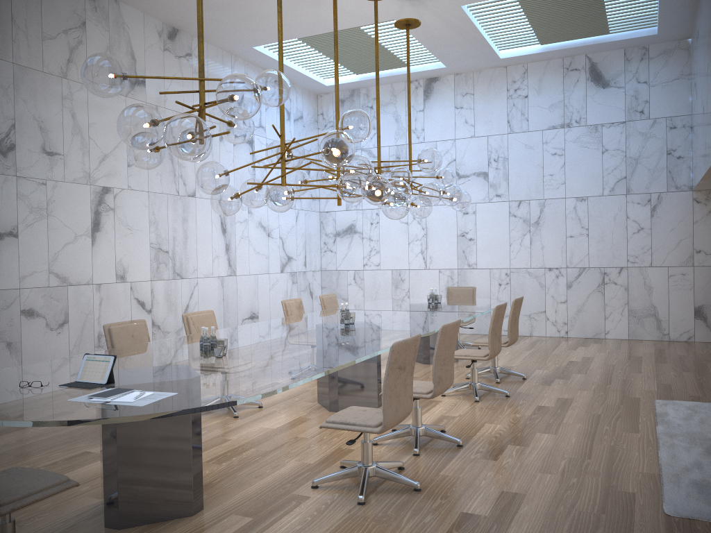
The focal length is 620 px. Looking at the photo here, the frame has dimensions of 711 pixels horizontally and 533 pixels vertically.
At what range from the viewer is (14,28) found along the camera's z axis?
6.83 m

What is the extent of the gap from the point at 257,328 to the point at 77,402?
10.1ft

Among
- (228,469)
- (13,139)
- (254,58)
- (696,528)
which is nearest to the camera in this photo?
(696,528)

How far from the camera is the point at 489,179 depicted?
11.6m

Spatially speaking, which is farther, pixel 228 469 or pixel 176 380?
pixel 228 469

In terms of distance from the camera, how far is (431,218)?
39.7 feet

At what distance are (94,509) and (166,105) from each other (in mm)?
6556

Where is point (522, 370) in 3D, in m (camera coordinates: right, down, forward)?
(2.17, 1.36, 7.99)

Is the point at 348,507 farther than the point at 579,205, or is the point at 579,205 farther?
the point at 579,205

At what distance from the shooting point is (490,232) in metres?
11.6

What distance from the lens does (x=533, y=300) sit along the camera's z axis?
1129cm

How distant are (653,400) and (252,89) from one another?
16.7 feet

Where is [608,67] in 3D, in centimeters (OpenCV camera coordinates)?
(438, -344, 1065)

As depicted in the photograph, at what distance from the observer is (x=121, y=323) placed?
5434 millimetres

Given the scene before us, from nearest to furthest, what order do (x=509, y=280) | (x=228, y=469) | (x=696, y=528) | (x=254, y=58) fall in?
(x=696, y=528)
(x=228, y=469)
(x=254, y=58)
(x=509, y=280)

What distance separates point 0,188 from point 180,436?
452 centimetres

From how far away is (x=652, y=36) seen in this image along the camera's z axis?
9.98 metres

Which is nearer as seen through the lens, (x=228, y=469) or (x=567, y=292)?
(x=228, y=469)

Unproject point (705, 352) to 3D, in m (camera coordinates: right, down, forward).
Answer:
(5.19, 1.27, 9.15)

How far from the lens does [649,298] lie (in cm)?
1046

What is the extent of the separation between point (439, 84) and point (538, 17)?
9.38 feet

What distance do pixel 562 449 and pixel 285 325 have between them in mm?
2935

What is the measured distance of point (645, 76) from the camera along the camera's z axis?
10.4m
